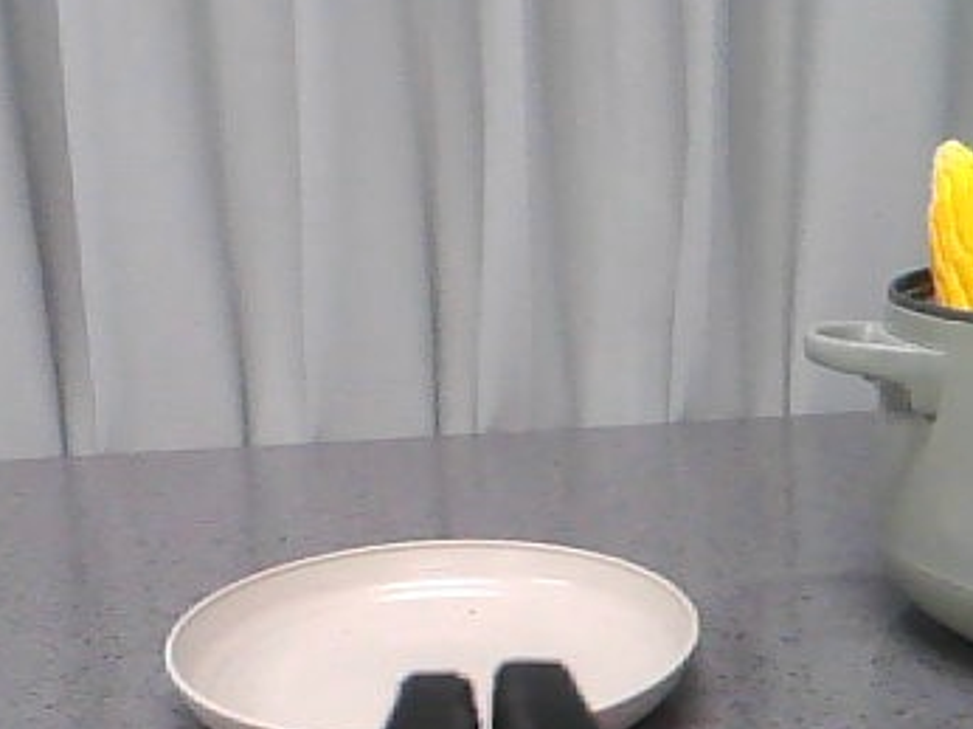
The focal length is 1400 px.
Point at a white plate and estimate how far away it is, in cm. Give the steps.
Location: (288, 660)
Endpoints: (182, 689), (693, 607)
Apparent size = √((693 − 182)² + (689 − 607)²) = 518 px
Physical size ≈ 18.7 cm
Depth = focal length × physical size ÷ apparent size = 1400 × 18.7 ÷ 518 = 50.5 cm
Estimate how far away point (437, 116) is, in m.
0.906
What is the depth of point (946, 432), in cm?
49.9
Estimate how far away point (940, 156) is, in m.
0.601
